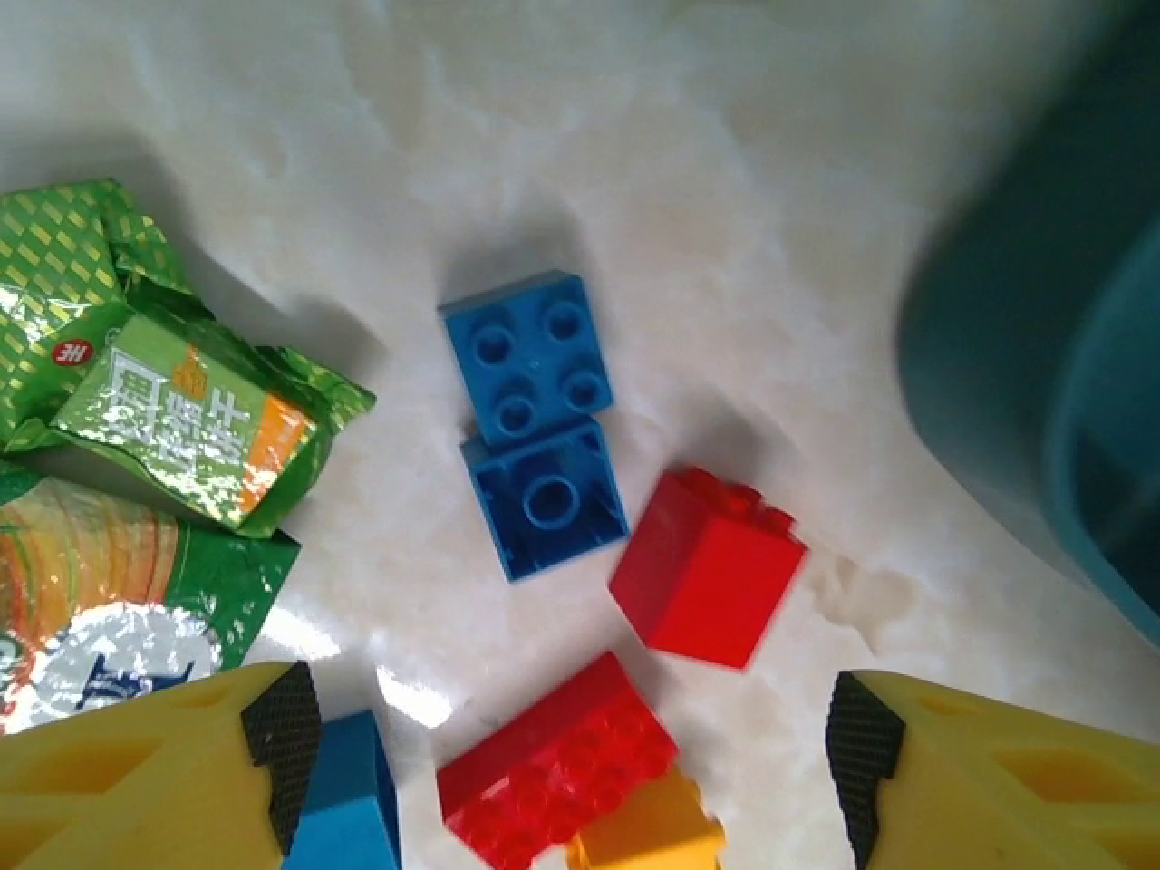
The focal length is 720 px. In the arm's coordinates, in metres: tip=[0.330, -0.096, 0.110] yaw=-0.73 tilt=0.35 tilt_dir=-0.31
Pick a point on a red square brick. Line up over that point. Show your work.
Red square brick: at (705, 564)
Going straight down, the gripper lands at: (466, 492)
Error right in the image ≈ 0.056 m
Error up in the image ≈ -0.021 m
Image right, in the arm's axes = (cos(yaw), sin(yaw)) = (cos(-0.73), sin(-0.73)) = (0.745, -0.667)
Image up, in the arm's axes = (-sin(yaw), cos(yaw)) = (0.667, 0.745)
Move = error right · image right + error up · image up = 0.056 · (0.745, -0.667) + (-0.021) · (0.667, 0.745) = (0.028, -0.053) m
Target = tip + move = (0.330, -0.096) + (0.028, -0.053) = (0.358, -0.149) m
Length of the move = √(0.028² + (-0.053)²) = 0.060 m
Lined up before the move (within 0.02 m)? 0.060 ≥ 0.02, so no
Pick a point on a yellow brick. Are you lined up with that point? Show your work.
Yellow brick: at (644, 832)
Going straight down, the gripper lands at: (466, 492)
Error right in the image ≈ 0.047 m
Error up in the image ≈ -0.111 m
Image right, in the arm's axes = (cos(yaw), sin(yaw)) = (cos(-0.73), sin(-0.73)) = (0.745, -0.667)
Image up, in the arm's axes = (-sin(yaw), cos(yaw)) = (0.667, 0.745)
Move = error right · image right + error up · image up = 0.047 · (0.745, -0.667) + (-0.111) · (0.667, 0.745) = (-0.039, -0.114) m
Target = tip + move = (0.330, -0.096) + (-0.039, -0.114) = (0.291, -0.210) m
Length of the move = √((-0.039)² + (-0.114)²) = 0.120 m
Lined up (within 0.02 m)? 0.120 ≥ 0.02, so no
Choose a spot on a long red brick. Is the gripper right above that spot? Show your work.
Long red brick: at (553, 760)
Going straight down, the gripper lands at: (466, 492)
Error right in the image ≈ 0.021 m
Error up in the image ≈ -0.082 m
Image right, in the arm's axes = (cos(yaw), sin(yaw)) = (cos(-0.73), sin(-0.73)) = (0.745, -0.667)
Image up, in the arm's axes = (-sin(yaw), cos(yaw)) = (0.667, 0.745)
Move = error right · image right + error up · image up = 0.021 · (0.745, -0.667) + (-0.082) · (0.667, 0.745) = (-0.039, -0.075) m
Target = tip + move = (0.330, -0.096) + (-0.039, -0.075) = (0.291, -0.171) m
Length of the move = √((-0.039)² + (-0.075)²) = 0.085 m
Lined up (within 0.02 m)? 0.085 ≥ 0.02, so no
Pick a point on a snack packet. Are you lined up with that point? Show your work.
Snack packet: at (162, 419)
Going straight down, the gripper lands at: (466, 492)
Error right in the image ≈ -0.060 m
Error up in the image ≈ 0.022 m
Image right, in the arm's axes = (cos(yaw), sin(yaw)) = (cos(-0.73), sin(-0.73)) = (0.745, -0.667)
Image up, in the arm's axes = (-sin(yaw), cos(yaw)) = (0.667, 0.745)
Move = error right · image right + error up · image up = -0.060 · (0.745, -0.667) + 0.022 · (0.667, 0.745) = (-0.030, 0.056) m
Target = tip + move = (0.330, -0.096) + (-0.030, 0.056) = (0.300, -0.040) m
Length of the move = √((-0.030)² + 0.056²) = 0.064 m
Lined up (within 0.02 m)? 0.064 ≥ 0.02, so no
